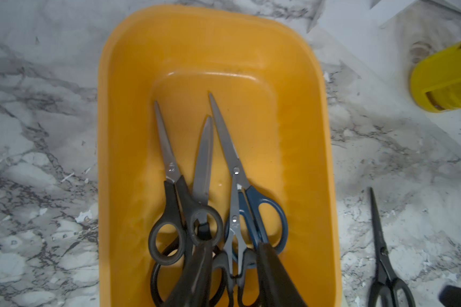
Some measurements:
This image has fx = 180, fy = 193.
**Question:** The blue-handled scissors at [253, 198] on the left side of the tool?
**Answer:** nope

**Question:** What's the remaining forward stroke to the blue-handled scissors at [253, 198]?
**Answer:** Roughly 7.9cm ahead of the tips.

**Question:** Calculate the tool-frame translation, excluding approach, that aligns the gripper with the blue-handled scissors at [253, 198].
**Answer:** You'd move 2.0cm right and 3.6cm down.

